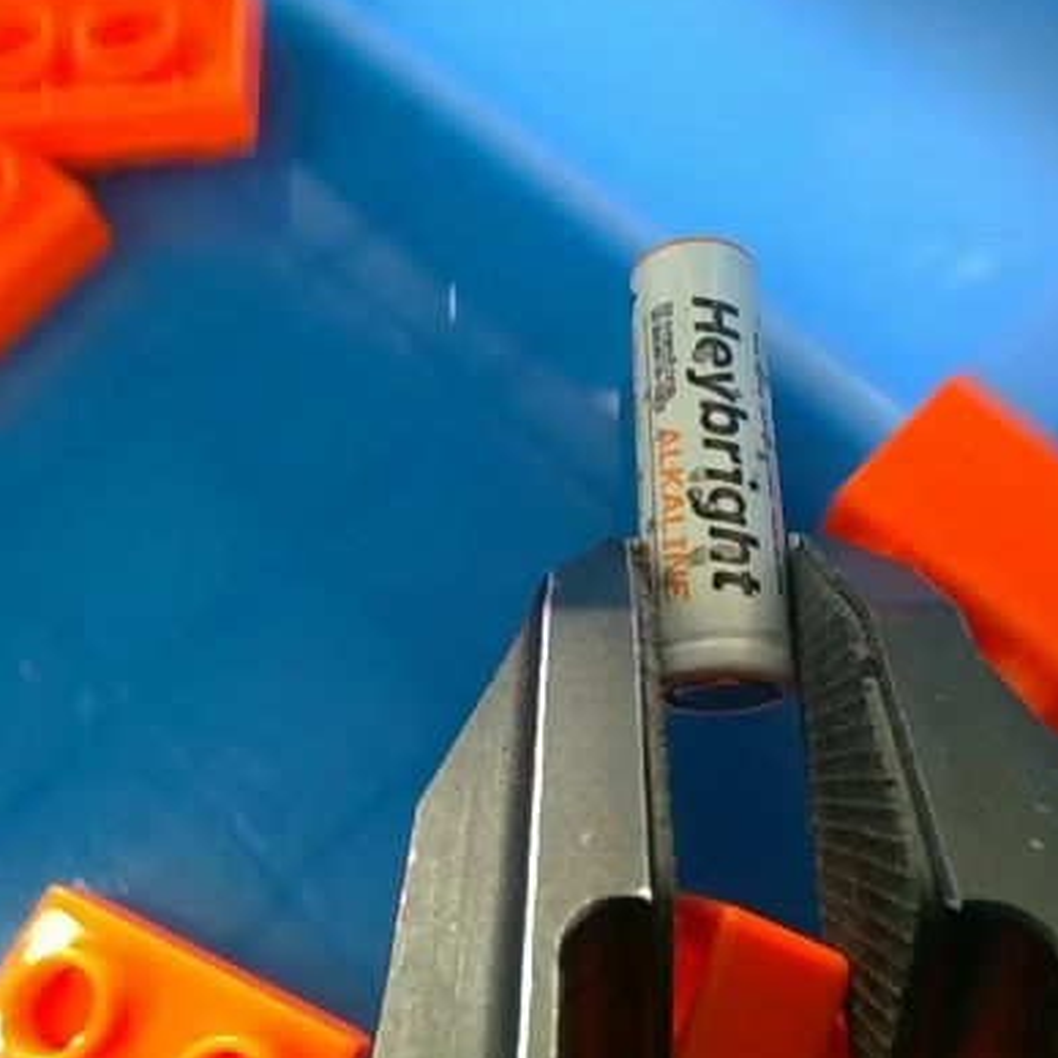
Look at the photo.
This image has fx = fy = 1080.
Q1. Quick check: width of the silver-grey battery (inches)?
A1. 0.5 in

